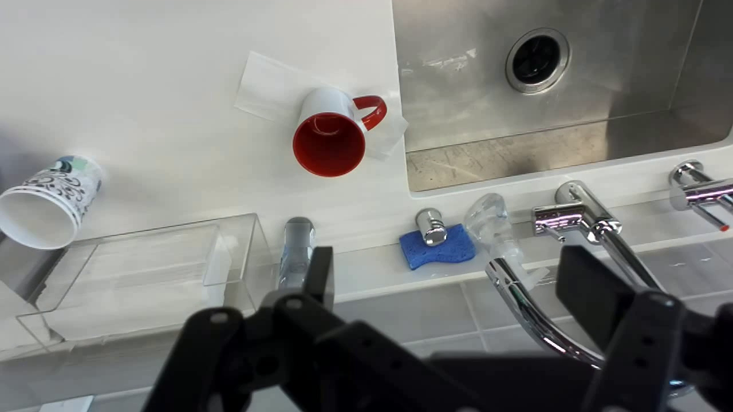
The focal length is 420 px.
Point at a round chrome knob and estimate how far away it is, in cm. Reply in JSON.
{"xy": [430, 225], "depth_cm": 68.8}
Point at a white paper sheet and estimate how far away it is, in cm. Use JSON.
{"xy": [265, 85], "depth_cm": 56.7}
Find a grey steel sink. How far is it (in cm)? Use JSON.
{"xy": [476, 109], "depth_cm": 82.8}
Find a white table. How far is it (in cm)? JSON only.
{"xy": [155, 75], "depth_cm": 54.4}
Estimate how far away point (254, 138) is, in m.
0.61
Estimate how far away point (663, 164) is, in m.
0.73
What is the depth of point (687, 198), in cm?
68.2
